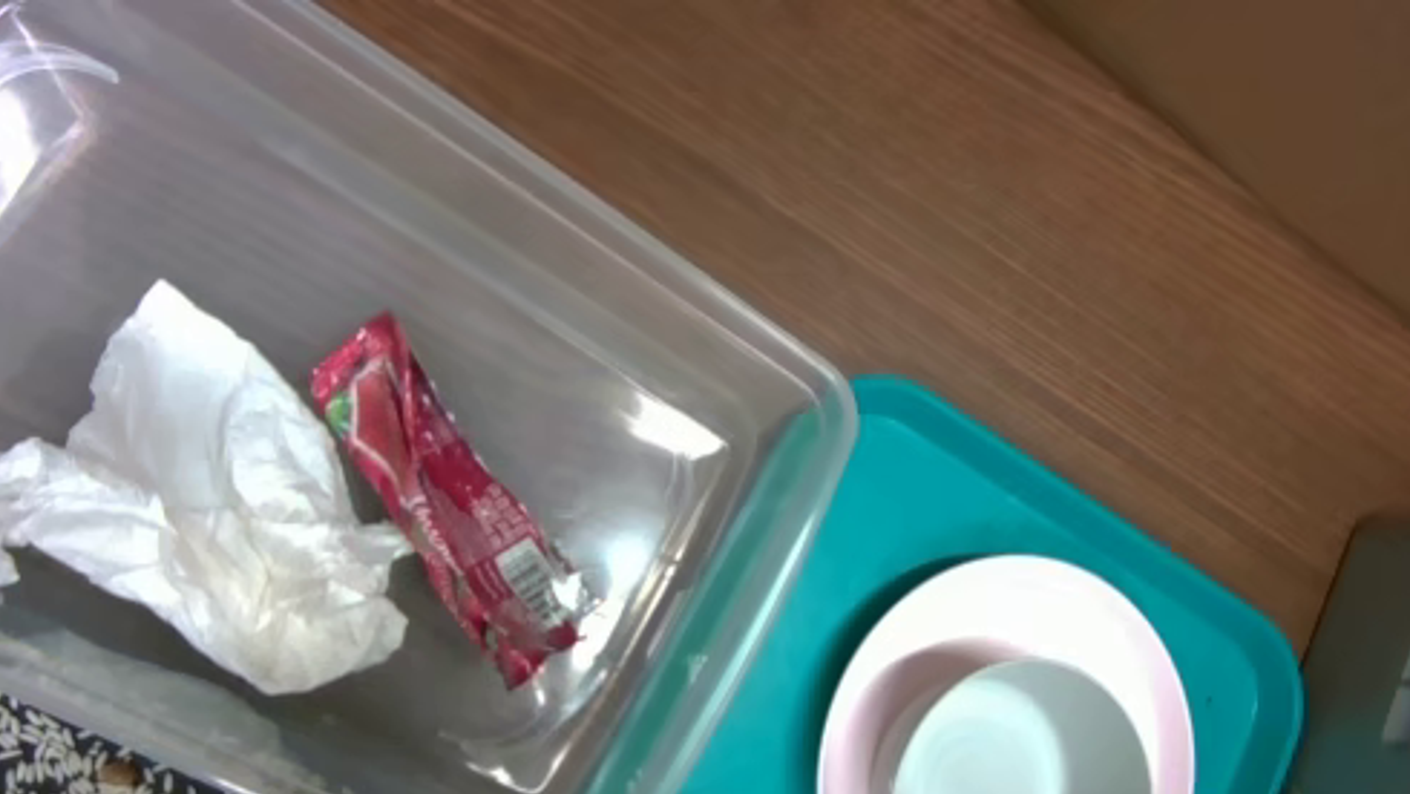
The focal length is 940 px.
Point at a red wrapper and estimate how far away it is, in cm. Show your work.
Position in the image: (505, 579)
Edge pixels: (339, 351), (554, 650)
Apparent span = √((554 − 339)² + (650 − 351)²) = 368 px
True span ≈ 12.7 cm
Distance from the camera = focal length × true span / apparent span = 940 × 12.7 / 368 = 32.4 cm
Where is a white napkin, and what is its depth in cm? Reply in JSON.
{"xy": [185, 504], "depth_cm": 28.4}
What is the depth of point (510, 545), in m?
0.342
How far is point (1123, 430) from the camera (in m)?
0.458
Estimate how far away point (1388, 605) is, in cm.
46.2
